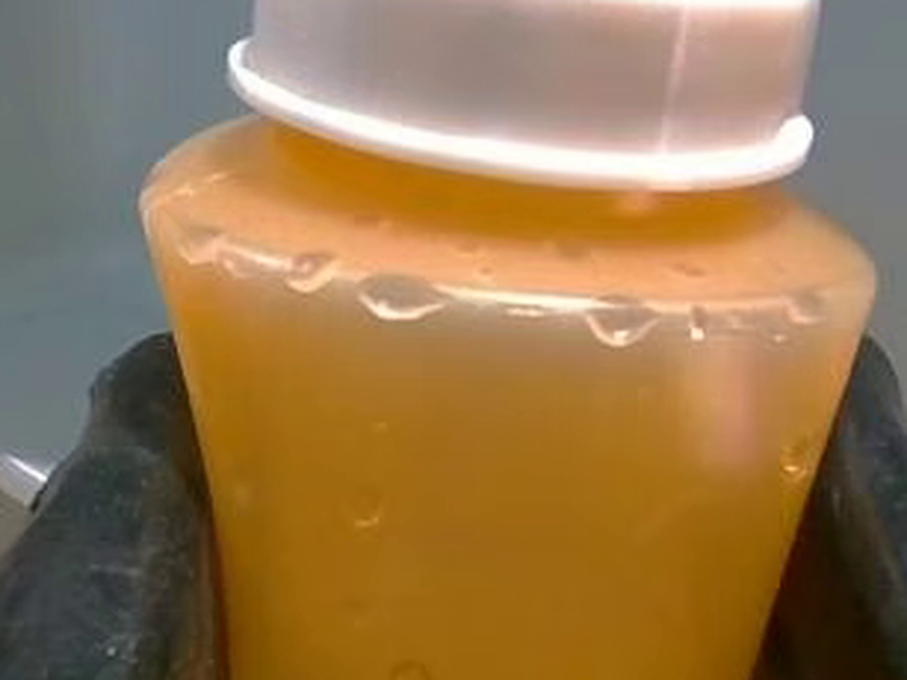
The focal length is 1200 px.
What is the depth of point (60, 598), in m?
0.061
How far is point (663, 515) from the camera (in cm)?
6.5
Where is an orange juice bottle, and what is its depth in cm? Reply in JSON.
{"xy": [515, 323], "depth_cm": 5.9}
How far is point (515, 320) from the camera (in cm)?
5.9
